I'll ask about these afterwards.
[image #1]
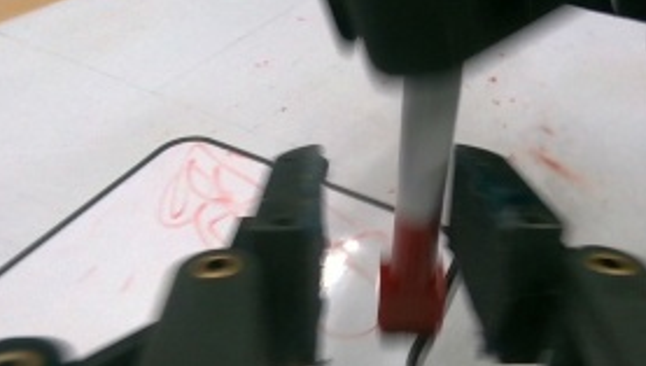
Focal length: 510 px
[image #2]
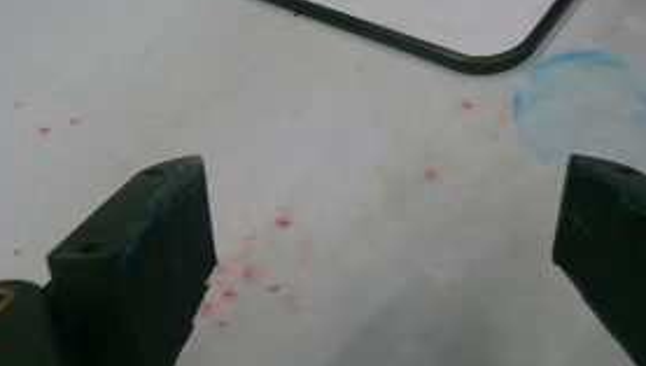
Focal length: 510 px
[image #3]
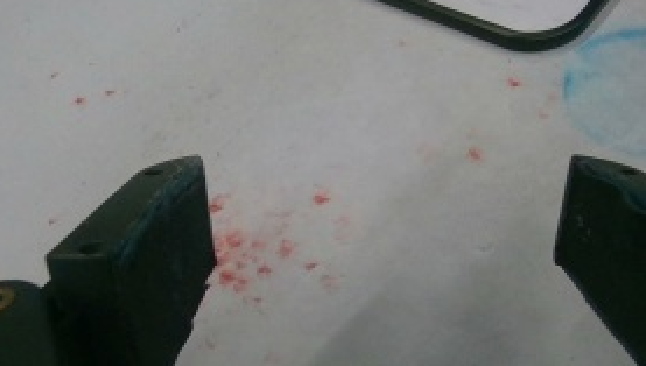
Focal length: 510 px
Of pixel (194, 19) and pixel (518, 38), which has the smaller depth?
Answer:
Pixel (518, 38)
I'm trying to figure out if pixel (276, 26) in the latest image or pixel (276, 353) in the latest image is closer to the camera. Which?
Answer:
Pixel (276, 353) in the latest image
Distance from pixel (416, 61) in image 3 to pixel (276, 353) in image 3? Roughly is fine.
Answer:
10 cm
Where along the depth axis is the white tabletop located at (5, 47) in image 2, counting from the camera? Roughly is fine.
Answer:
24 cm
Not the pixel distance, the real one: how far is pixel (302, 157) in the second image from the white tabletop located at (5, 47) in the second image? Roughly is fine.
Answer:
16 cm
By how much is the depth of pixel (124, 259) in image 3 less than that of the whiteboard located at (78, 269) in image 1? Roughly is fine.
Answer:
14 cm
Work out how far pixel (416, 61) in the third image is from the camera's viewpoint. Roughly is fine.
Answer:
17 cm
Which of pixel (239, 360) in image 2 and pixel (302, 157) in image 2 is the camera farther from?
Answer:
Pixel (302, 157) in image 2
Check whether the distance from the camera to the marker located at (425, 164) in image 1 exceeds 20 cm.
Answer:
No
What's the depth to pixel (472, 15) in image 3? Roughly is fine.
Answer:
17 cm
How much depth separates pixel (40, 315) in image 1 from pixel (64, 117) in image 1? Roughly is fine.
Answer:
10 cm
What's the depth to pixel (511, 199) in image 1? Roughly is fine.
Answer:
8 cm
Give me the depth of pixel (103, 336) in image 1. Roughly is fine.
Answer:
19 cm
